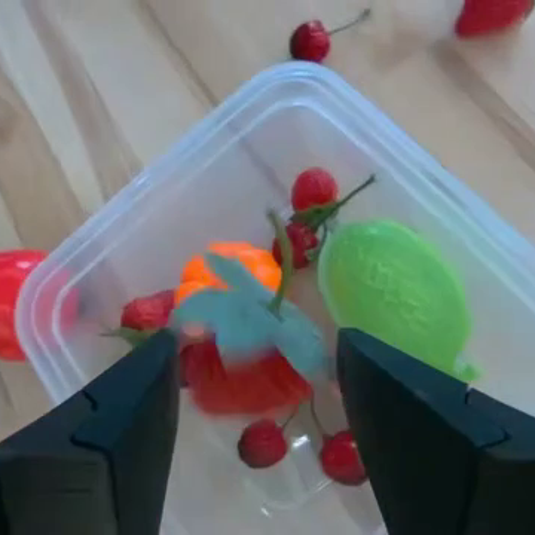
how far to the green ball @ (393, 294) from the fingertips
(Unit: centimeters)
9.6
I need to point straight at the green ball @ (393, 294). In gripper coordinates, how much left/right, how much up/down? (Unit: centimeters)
right by 5.5 / down by 2.1
